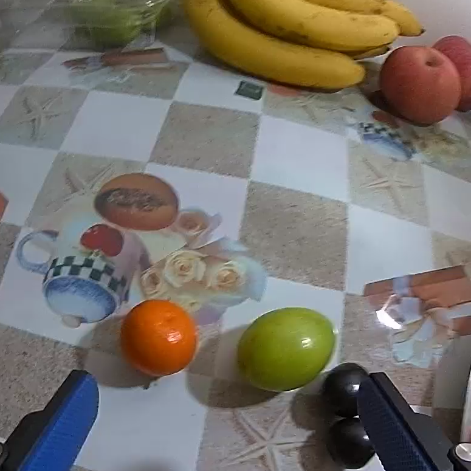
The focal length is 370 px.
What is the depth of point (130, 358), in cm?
16.5
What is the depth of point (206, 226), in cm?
22.0
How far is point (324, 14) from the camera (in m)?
0.236
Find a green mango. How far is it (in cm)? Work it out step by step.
Location: (287, 349)
Edge pixels: (286, 307), (286, 391)
Size in pixels = 391 - 307 = 84 px
Actual size ≈ 3.9 cm
Distance = focal length × actual size / size in pixels = 370 × 3.9 / 84 = 17.2 cm
